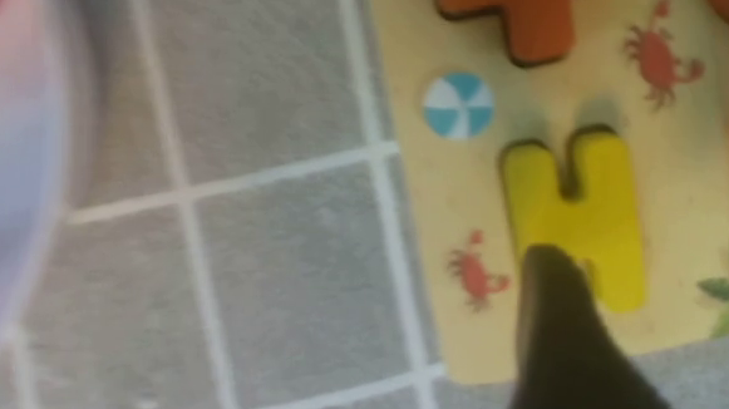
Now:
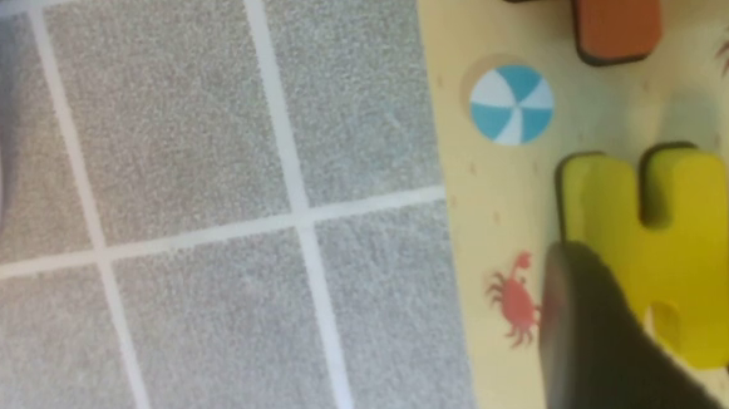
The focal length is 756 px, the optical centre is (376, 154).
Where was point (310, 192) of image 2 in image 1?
[383, 126]
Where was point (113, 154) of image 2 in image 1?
[199, 97]
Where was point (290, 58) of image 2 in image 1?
[367, 8]
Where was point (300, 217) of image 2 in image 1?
[373, 151]
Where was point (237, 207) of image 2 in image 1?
[315, 145]
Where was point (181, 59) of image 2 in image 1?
[267, 8]
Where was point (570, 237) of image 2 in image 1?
moved
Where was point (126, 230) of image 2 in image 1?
[208, 169]
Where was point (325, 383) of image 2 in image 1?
[394, 310]
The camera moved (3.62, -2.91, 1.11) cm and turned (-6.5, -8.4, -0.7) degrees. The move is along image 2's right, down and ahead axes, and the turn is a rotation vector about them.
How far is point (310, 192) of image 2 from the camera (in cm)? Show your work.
Same point in image 1: (383, 126)
Lens distortion: small
Without the rotation = (383, 126) rotated by (6.5, 8.4, 0.7) degrees = (496, 39)
Parallax in x = 496 - 310 = 186 px
Pixels from centre = 496 - 376 = 120 px
Depth = (focal length × move right - pixels from centre × move ahead) / parallax = (756 × 3.62 - 120 × 1.11) / 186 = (2736.72 - 133.2) / 186 = 2603.52 / 186 = 14.0 cm
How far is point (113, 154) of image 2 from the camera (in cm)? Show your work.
Same point in image 1: (199, 97)
Lens distortion: small
Without the rotation = (199, 97) rotated by (6.5, 8.4, 0.7) degrees = (312, 10)
Parallax in x = 312 - 113 = 199 px
Pixels from centre = 312 - 376 = -64 px
Depth = (focal length × move right - pixels from centre × move ahead) / parallax = (756 × 3.62 - (-64) × 1.11) / 199 = (2736.72 - (-71.04)) / 199 = 2807.76 / 199 = 14.1 cm
